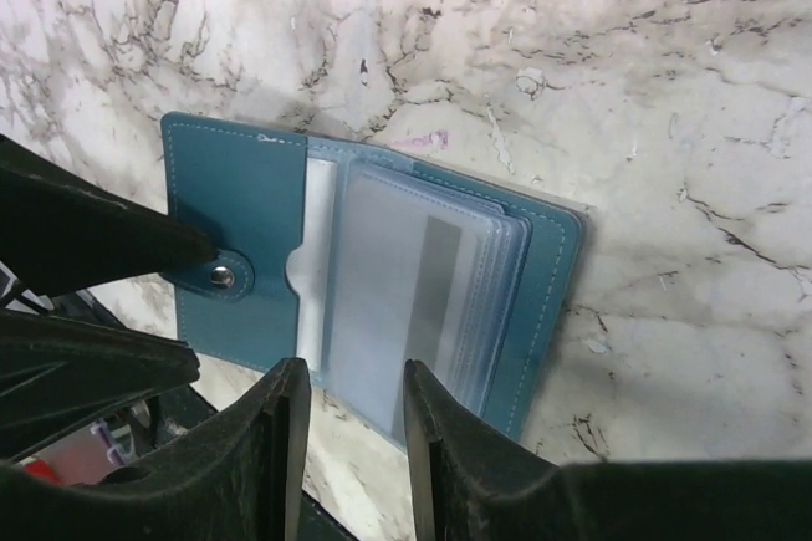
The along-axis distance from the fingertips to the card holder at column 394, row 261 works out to 1.6 in.
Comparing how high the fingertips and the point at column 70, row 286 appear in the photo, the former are lower.
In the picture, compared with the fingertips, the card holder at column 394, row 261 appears higher.
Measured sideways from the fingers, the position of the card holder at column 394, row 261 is 0.5 in to the right.
